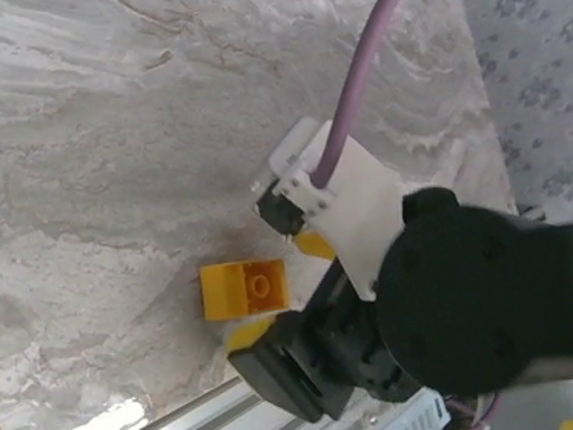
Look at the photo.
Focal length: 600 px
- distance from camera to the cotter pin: not visible
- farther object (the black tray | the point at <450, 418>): black tray not found
